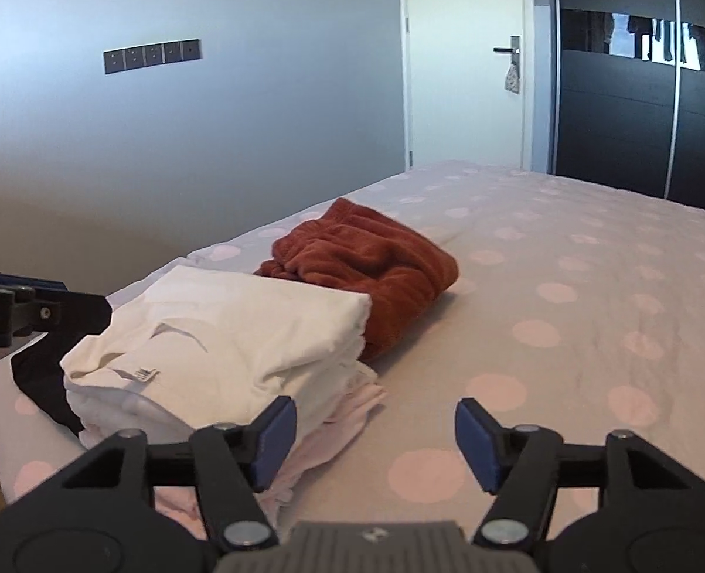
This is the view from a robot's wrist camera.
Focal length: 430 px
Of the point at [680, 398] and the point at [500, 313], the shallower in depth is the point at [680, 398].
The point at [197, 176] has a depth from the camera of 1.81 m.
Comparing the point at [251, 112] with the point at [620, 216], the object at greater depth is the point at [251, 112].
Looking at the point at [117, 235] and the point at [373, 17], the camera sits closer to the point at [117, 235].
